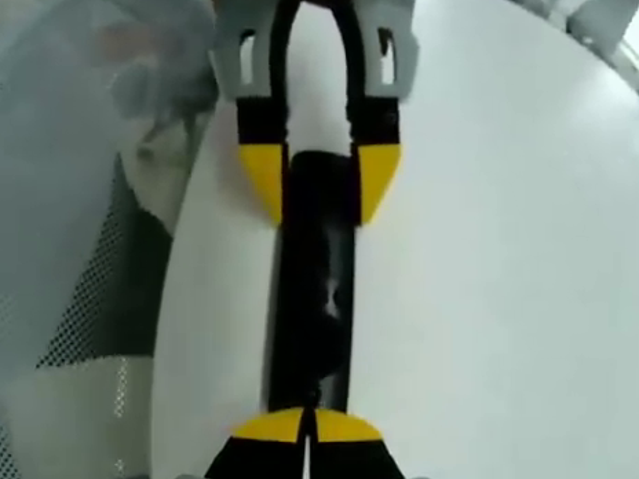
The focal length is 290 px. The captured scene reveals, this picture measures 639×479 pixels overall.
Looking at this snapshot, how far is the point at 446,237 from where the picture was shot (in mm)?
169

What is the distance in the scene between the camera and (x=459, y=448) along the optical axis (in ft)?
0.40

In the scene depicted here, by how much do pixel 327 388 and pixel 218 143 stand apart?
0.540 feet

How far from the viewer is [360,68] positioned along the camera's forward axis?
0.12 meters

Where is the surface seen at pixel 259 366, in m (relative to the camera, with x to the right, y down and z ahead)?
(-0.030, 0.064, 0.135)

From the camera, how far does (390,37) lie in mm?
108

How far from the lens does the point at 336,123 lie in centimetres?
19.6

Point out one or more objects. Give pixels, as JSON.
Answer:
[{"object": "mesh chair", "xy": [11, 259]}]

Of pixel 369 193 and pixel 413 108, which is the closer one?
pixel 369 193

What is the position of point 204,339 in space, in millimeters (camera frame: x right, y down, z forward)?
(-60, 52, 138)

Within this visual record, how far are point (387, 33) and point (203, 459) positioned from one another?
0.23 meters

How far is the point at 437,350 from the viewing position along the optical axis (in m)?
0.14

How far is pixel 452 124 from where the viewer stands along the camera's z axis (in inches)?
8.06

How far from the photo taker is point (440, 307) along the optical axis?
0.501 ft

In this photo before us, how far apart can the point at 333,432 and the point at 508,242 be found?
167 mm

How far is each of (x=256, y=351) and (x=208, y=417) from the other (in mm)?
46

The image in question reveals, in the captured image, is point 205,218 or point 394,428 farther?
point 205,218

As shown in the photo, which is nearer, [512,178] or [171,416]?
[171,416]
